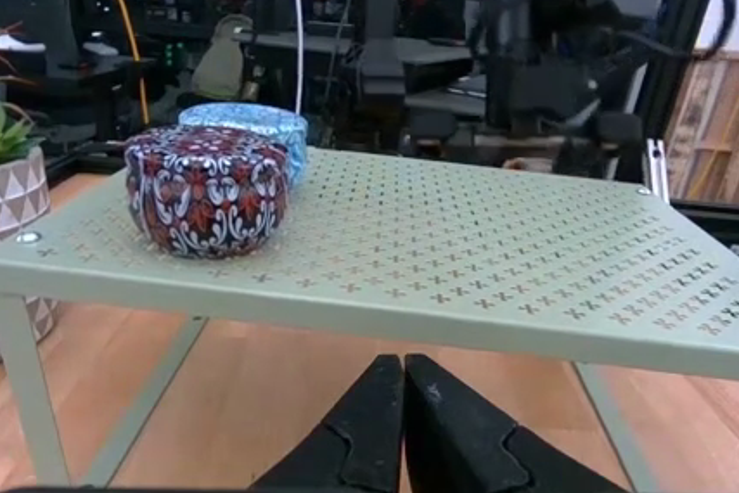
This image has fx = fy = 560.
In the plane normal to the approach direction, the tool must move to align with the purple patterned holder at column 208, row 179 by six centimetres left and two centimetres up.
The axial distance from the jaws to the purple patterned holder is nine centimetres.
